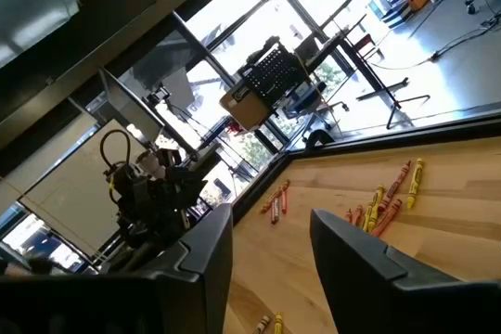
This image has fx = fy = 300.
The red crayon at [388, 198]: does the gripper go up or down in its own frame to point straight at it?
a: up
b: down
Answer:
b
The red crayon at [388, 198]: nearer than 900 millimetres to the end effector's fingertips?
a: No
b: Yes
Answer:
b
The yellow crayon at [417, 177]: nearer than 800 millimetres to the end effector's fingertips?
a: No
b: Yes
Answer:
b
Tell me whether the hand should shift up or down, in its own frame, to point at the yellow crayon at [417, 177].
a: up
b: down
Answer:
b
